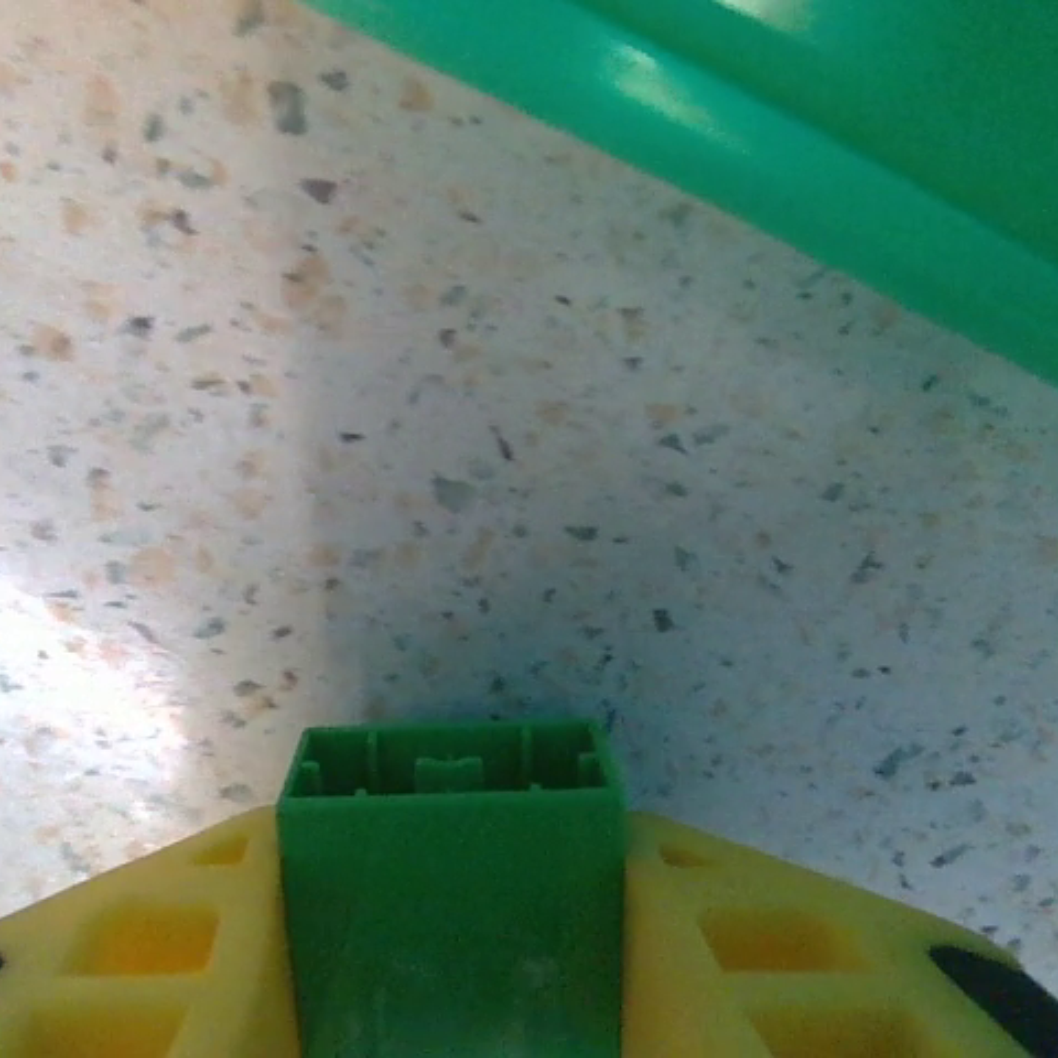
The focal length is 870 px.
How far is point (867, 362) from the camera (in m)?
0.089
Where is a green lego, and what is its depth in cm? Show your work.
Pixel: (455, 849)
Edges: (283, 889), (622, 889)
Apparent span = 622 - 283 = 339 px
Actual span ~ 3.0 cm
Depth = focal length * actual span / apparent span = 870 * 3.0 / 339 = 7.7 cm
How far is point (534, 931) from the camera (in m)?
0.079
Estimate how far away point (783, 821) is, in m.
0.103
